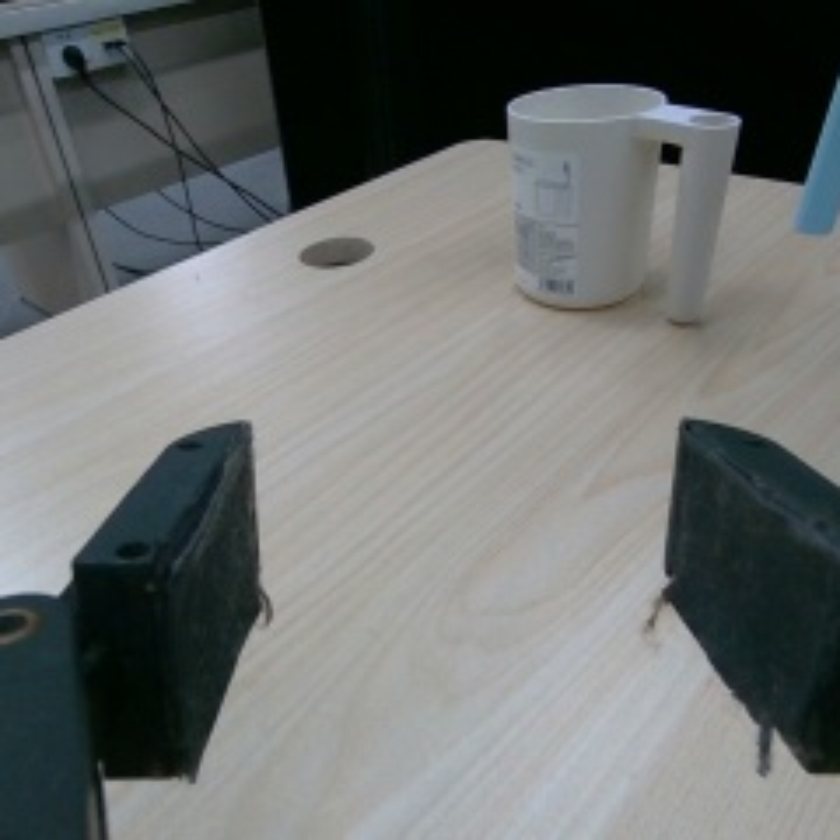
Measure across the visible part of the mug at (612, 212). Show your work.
Actual span ≈ 11.2 cm
Opposite edges: (601, 304), (628, 86)
Apparent span = √((628 - 601)² + (304 - 86)²) = 220 px
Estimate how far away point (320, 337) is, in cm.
39.7
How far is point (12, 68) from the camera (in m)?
1.308
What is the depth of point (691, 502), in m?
0.097
